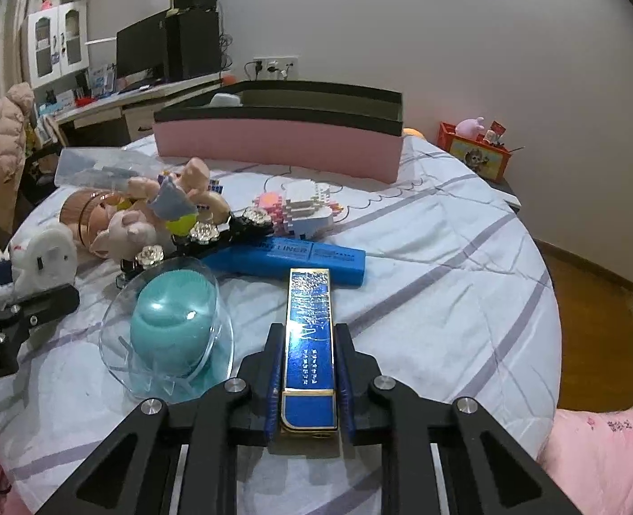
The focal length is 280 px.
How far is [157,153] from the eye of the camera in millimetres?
294

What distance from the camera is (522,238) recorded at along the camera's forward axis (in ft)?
0.617

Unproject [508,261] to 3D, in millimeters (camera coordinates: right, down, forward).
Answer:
(138, 2, 164)

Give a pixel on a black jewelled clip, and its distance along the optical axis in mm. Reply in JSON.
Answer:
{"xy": [204, 235], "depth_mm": 130}

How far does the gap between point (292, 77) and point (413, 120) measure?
63.2 centimetres

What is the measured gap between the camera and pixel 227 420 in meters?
0.060

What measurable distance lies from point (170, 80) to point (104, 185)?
1.253 metres

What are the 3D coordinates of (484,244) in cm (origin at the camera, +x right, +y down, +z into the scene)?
(12.2, -1.0, 17.5)

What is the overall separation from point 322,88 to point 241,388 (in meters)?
0.449

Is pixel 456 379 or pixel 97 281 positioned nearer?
pixel 456 379

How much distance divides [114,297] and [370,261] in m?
0.151

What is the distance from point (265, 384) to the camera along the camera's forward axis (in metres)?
0.076

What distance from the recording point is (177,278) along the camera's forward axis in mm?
114

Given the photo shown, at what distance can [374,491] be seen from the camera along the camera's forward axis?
0.229 feet

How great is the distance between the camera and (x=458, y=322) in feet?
0.416

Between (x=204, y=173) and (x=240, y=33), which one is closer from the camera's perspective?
(x=204, y=173)

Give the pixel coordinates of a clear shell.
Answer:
[173,315]

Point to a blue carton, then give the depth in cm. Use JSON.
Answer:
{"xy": [285, 254], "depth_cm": 14.4}

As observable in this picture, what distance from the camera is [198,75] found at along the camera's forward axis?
1.024 m

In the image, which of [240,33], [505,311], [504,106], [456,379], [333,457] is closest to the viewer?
[333,457]
